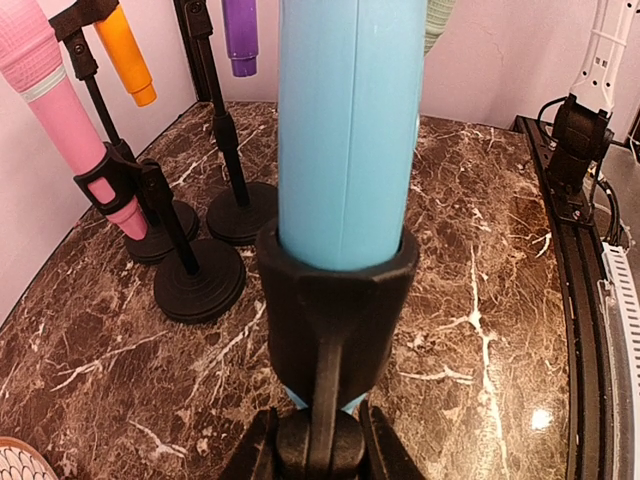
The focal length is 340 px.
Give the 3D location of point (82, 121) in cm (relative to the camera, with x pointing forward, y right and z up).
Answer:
(19.6, -16.3, 8.5)

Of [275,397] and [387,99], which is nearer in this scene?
[387,99]

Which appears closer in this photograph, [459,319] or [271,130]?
[459,319]

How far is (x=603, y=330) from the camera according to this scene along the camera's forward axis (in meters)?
0.28

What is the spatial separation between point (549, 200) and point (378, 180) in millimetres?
484

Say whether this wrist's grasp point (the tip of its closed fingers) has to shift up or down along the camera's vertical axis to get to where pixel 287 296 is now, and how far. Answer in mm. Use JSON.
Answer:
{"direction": "up", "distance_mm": 41}

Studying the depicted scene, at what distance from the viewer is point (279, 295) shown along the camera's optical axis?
8.0 centimetres

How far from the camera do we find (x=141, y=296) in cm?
37.4

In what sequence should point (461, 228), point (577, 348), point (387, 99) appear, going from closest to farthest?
1. point (387, 99)
2. point (577, 348)
3. point (461, 228)

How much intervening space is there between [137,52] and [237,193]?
20.7 centimetres

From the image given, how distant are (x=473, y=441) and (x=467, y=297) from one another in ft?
0.50

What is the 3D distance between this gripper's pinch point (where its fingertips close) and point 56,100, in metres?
0.24

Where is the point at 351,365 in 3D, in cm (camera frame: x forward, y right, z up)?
(8.1, 1.0, -3.1)

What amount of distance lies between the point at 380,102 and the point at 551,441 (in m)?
0.33

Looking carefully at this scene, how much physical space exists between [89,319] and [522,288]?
0.51 metres

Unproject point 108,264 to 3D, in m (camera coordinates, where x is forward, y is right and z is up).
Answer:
(0.413, -0.278, -0.032)

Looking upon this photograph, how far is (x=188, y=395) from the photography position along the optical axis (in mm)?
292

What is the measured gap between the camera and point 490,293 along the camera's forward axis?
13.22 inches

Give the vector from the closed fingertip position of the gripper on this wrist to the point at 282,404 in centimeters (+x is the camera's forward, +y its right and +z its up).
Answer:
(19.0, -2.8, -9.2)

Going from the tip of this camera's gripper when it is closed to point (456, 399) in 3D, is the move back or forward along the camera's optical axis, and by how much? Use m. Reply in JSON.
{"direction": "forward", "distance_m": 0.175}

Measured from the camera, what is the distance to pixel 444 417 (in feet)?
0.85

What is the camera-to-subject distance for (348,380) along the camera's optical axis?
0.08m

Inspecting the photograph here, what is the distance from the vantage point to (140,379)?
304 mm

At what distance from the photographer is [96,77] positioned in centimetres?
47.1

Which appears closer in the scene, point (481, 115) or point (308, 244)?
point (308, 244)

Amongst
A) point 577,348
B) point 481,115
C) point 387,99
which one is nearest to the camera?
point 387,99

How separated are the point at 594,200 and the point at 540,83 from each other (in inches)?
10.91
